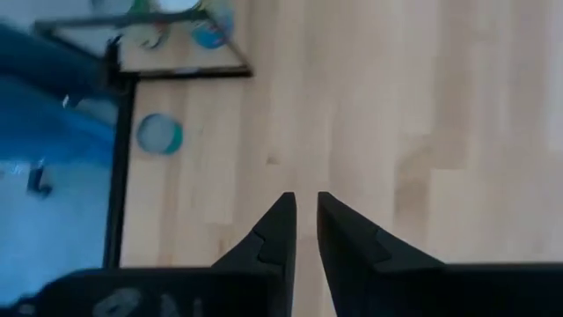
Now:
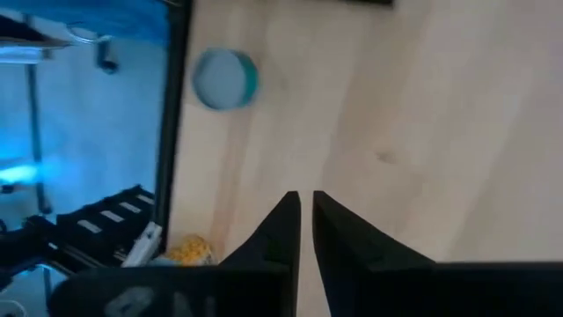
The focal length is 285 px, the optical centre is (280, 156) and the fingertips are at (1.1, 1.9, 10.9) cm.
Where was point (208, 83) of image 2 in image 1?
[147, 136]
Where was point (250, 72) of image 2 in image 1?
[176, 125]
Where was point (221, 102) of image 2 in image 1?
[157, 147]
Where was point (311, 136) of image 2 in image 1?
[223, 160]
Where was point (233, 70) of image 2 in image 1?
[165, 124]
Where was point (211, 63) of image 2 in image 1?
[150, 122]
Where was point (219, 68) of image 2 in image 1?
[155, 125]
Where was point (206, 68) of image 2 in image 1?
[146, 126]
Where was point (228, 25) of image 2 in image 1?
[159, 101]
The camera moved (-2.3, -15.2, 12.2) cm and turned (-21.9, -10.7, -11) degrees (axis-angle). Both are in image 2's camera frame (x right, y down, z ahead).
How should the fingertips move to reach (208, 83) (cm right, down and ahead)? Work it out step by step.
In image 1: (147, 136)
Lens distortion: small
With the camera's turn undone = (147, 136) rotated by (21.9, 10.7, 11) degrees = (213, 1)
Shift in y = 1 - 83 = -82 px
Pixels from centre = 1 - 156 = -155 px
Depth = (focal length * move down - pixels from centre * move ahead) / shift = (285 * (-15.2) - (-155) * 12.2) / (-82) = (-4332 - (-1891)) / (-82) = -2441 / (-82) = 29.8 cm
Right of the camera = (x - centre x) * depth / focal length = (208 - 280) * 29.8 / 285 = -7.5 cm
Down from the camera = (y - centre y) * depth / focal length = (83 - 156) * 29.8 / 285 = -7.6 cm
From the fingertips = (right, down, depth) - fingertips = (-7.5, -7.6, 29.8) - (1.1, 1.9, 10.9) = (-8.6, -9.5, 18.9) cm
Between the fingers? no
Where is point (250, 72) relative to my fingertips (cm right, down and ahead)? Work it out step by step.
In image 1: (176, 125)
Lens distortion: small
With the camera's turn undone = (176, 125) rotated by (21.9, 10.7, 11) degrees = (243, -8)
Shift in y = -8 - 72 = -80 px
Pixels from centre = -8 - 156 = -164 px
Depth = (focal length * move down - pixels from centre * move ahead) / shift = (285 * (-15.2) - (-164) * 12.2) / (-80) = (-4332 - (-2000.8)) / (-80) = -2331.2 / (-80) = 29.1 cm
Right of the camera = (x - centre x) * depth / focal length = (250 - 280) * 29.1 / 285 = -3.1 cm
Down from the camera = (y - centre y) * depth / focal length = (72 - 156) * 29.1 / 285 = -8.6 cm
From the fingertips = (right, down, depth) - fingertips = (-3.1, -8.6, 29.1) - (1.1, 1.9, 10.9) = (-4.2, -10.5, 18.2) cm
Between the fingers? no
